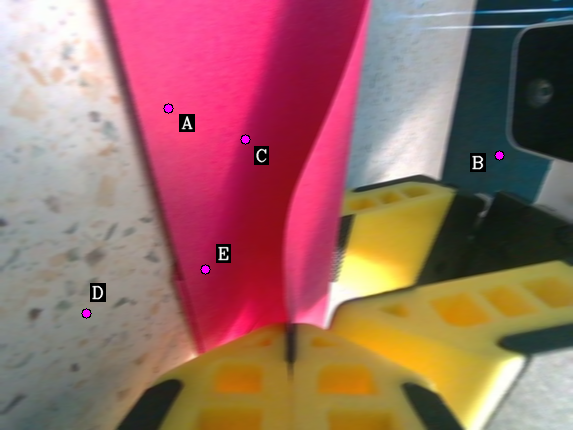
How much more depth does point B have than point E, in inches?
19.0
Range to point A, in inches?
2.5
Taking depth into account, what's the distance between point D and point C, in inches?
1.9
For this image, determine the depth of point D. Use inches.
2.4
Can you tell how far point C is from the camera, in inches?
3.3
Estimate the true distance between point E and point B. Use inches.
24.2
